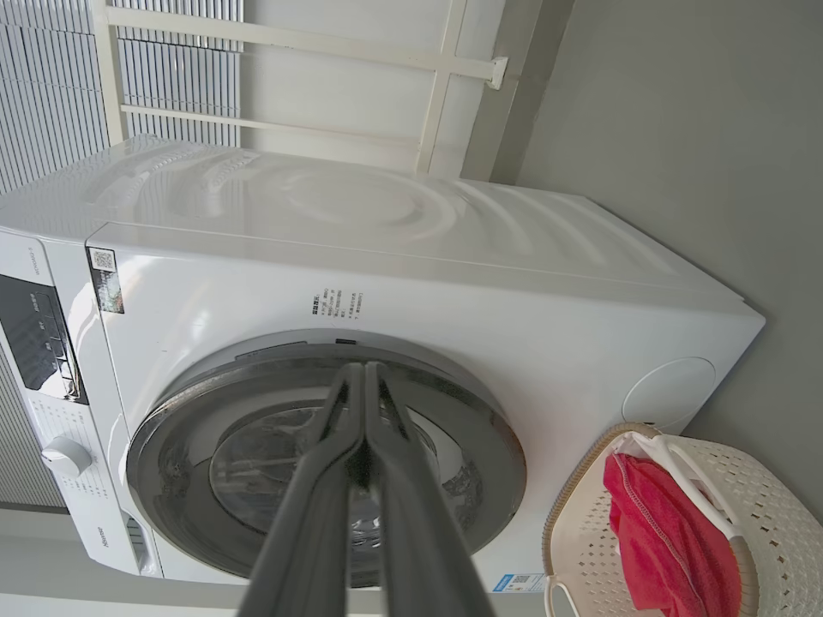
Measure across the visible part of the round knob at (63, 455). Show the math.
Physical span ≈ 5.5 cm
Endpoints: (50, 442), (81, 473)
Apparent span = √((81 − 50)² + (473 − 442)²) = 44 px
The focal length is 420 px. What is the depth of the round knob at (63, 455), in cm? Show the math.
Distance = focal length × physical span ÷ apparent span = 420 × 5.5 ÷ 44 = 52.5 cm
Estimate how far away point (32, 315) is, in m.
0.423
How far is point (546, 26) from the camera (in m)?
0.966
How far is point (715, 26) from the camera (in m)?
0.559
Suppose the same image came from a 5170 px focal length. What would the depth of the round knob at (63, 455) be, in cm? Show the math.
Distance = focal length × physical span ÷ apparent span = 5170 × 5.5 ÷ 44 = 646.2 cm
